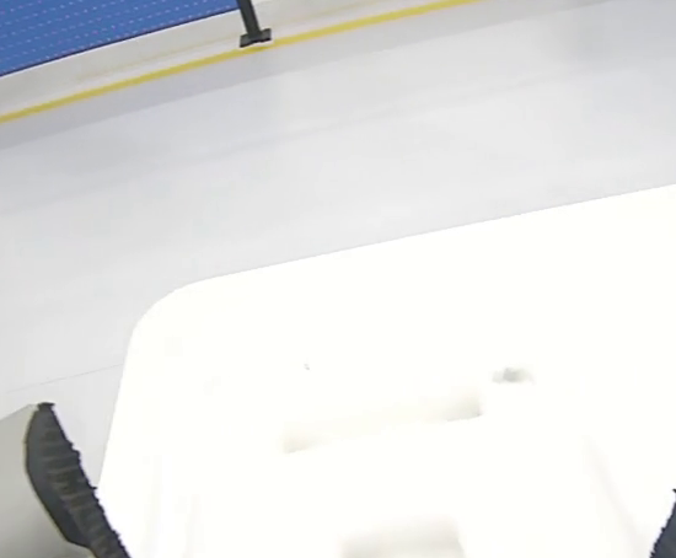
(1) Is the surface at (441, 445) or the surface at (159, 33) the nearer one?
Solution: surface at (441, 445)
(2) Is the distance from the camera to the surface at (516, 269) greater than the distance to the surface at (354, 62)? Write 1 for yes and 0 for no.
Solution: 0
(3) From this vantage point, how far off is the surface at (572, 74), in m? Leave out the unit.
Solution: 1.95
(4) Looking at this photo, what's the depth of the surface at (155, 106), in m? Leave out the unit.
Solution: 2.44
